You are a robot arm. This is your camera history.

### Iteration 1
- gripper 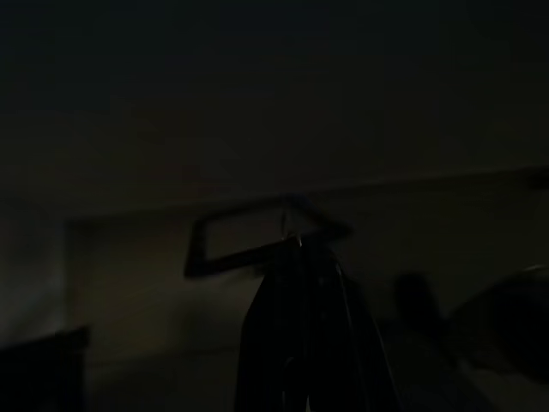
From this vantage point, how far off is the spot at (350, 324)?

Approximately 0.071 m.

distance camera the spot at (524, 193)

I'd estimate 0.801 m.


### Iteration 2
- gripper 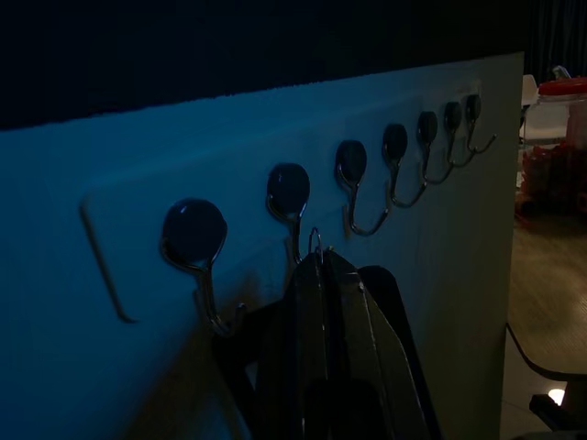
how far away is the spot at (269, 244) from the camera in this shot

Approximately 0.150 m.

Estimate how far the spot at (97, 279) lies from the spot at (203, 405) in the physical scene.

My estimate is 0.068 m.

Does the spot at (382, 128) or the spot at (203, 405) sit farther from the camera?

My answer is the spot at (382, 128).


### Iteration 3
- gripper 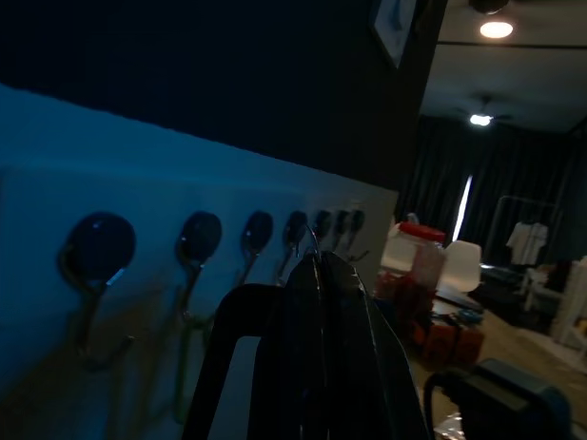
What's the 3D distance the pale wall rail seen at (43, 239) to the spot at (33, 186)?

Roughly 0.014 m in a straight line.

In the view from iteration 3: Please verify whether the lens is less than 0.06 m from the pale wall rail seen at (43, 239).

No

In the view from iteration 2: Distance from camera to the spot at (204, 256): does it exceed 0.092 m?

Yes

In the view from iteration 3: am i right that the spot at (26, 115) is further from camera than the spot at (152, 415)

No

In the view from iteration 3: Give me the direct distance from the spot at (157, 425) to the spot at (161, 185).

Close to 0.097 m.

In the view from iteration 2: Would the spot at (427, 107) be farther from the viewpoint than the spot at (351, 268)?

Yes

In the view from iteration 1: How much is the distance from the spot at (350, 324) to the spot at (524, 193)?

It's about 0.935 m.

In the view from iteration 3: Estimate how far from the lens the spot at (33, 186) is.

Its depth is about 0.093 m.

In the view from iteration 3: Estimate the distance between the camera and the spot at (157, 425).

It's roughly 0.149 m from the lens.

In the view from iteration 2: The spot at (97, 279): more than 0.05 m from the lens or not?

Yes

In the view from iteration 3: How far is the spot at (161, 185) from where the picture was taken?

I'd say 0.126 m.

